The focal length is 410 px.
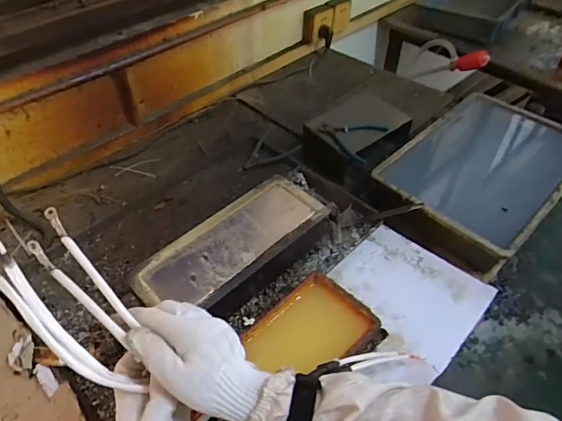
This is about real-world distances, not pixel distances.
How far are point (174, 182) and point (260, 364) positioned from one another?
43.9cm

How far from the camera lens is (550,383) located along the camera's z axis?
1.423 metres

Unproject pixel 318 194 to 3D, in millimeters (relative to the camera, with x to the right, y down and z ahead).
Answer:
(74, -31, 815)

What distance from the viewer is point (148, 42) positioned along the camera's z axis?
96.3cm

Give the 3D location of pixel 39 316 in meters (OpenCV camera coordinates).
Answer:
(-0.204, 0.090, 0.346)

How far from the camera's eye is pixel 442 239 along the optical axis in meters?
0.801

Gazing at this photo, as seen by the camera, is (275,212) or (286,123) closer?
(275,212)

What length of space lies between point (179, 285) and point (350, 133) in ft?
1.695

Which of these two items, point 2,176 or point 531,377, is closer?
point 2,176

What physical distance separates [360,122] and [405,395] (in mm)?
696

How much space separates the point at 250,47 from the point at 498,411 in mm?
1089

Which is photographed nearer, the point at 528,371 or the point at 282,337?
the point at 282,337

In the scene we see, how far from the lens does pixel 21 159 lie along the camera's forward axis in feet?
2.950

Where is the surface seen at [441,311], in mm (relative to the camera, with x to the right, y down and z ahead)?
(279, 176, 731)

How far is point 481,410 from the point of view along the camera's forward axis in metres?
0.339

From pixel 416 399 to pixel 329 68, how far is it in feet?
3.699

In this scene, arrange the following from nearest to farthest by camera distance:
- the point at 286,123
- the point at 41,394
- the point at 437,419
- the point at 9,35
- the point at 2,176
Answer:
the point at 437,419, the point at 41,394, the point at 9,35, the point at 2,176, the point at 286,123

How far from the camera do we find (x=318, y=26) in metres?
1.304

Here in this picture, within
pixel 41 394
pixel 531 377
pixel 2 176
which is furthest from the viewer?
pixel 531 377

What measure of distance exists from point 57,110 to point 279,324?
675 millimetres

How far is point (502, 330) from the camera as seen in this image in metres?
1.699

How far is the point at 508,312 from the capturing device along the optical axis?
1.746 meters

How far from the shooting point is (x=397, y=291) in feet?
2.401
